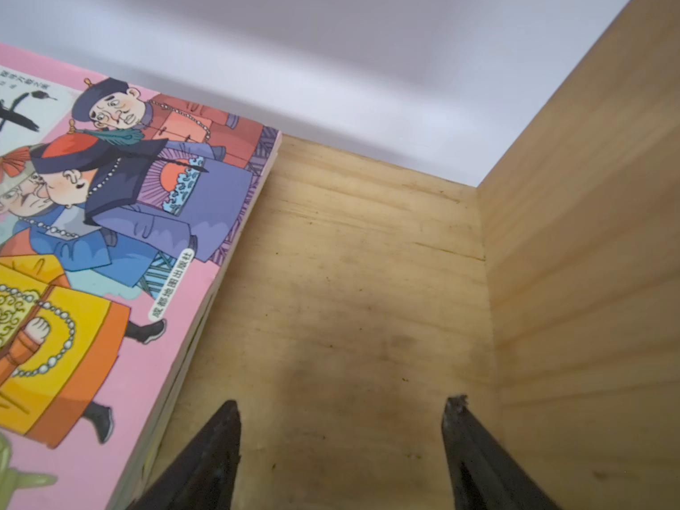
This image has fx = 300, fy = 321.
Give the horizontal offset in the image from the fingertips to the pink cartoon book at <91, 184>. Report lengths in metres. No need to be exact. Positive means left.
0.11

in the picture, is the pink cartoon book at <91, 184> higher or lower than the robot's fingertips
Higher.

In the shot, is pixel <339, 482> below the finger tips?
Yep.

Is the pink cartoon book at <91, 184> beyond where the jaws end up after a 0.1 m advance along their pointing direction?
Nope.

